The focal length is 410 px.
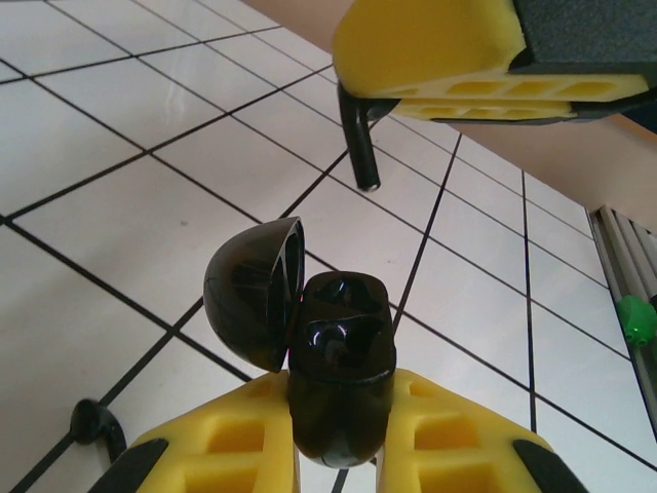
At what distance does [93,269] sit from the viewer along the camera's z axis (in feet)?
0.650

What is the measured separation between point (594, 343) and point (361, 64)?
1.134 ft

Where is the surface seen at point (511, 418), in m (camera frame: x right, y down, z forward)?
(0.110, 0.101, 0.239)

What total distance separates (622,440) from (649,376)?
3.82 inches

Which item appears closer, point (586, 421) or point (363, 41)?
point (363, 41)

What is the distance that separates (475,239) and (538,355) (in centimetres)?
11.9

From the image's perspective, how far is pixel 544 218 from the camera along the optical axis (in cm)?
47.5

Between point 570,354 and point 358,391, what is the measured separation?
0.307 meters

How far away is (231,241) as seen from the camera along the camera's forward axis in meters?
0.084

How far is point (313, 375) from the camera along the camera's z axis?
0.222ft

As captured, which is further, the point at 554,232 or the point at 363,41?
the point at 554,232

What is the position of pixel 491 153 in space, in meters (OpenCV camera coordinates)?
(0.228, -0.132, 0.561)

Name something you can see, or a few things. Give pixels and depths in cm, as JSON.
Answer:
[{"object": "black charging case", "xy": [341, 339], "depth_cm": 7.9}, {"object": "white tiled table", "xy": [123, 134], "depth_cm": 27.8}]

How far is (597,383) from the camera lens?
0.296m

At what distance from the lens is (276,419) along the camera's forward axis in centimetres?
6.8

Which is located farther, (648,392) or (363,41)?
(648,392)

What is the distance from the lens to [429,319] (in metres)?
0.271

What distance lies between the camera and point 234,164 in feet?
0.997
